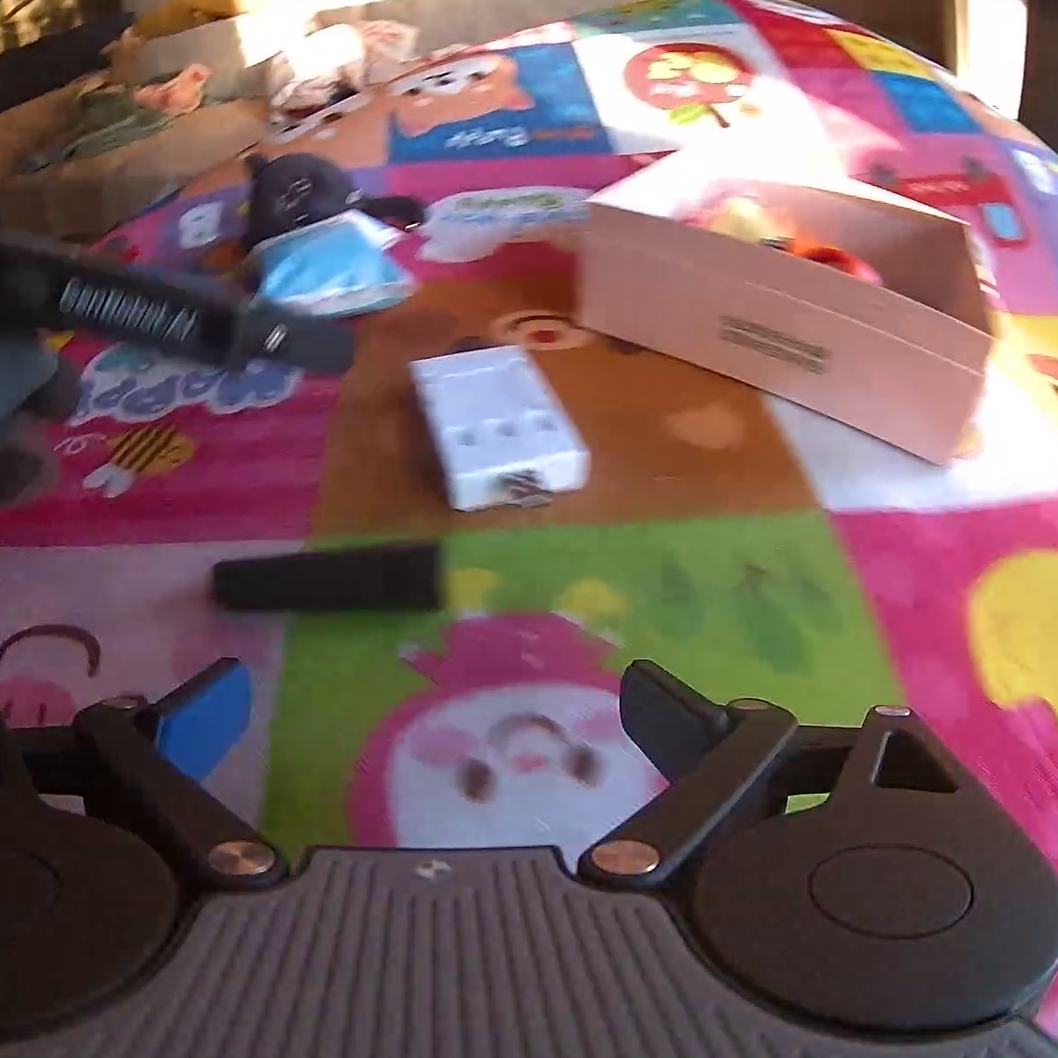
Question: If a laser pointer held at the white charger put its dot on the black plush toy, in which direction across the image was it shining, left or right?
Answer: Left.

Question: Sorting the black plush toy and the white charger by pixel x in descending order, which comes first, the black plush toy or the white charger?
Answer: The white charger.

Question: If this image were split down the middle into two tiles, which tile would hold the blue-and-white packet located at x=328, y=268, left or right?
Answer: Left.

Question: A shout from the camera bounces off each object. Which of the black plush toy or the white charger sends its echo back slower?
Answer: The black plush toy.

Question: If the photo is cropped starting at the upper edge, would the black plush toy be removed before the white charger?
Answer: Yes.

